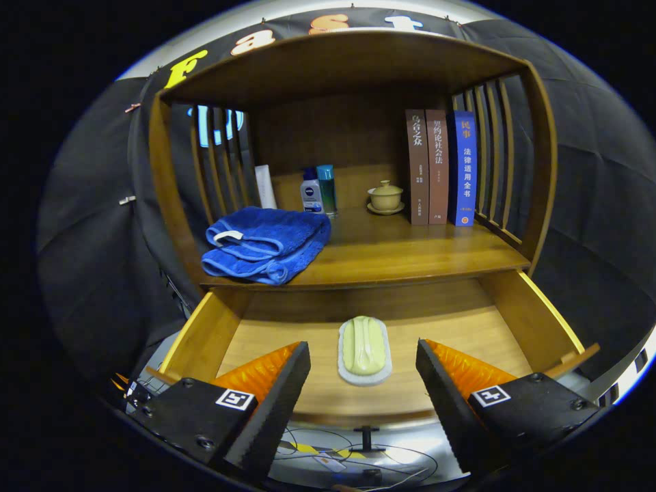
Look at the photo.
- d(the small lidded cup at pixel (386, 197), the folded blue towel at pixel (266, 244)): 28.5 centimeters
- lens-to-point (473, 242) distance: 31.9 centimeters
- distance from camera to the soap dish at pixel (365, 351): 26.0 centimeters
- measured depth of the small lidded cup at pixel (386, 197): 46.5 centimeters
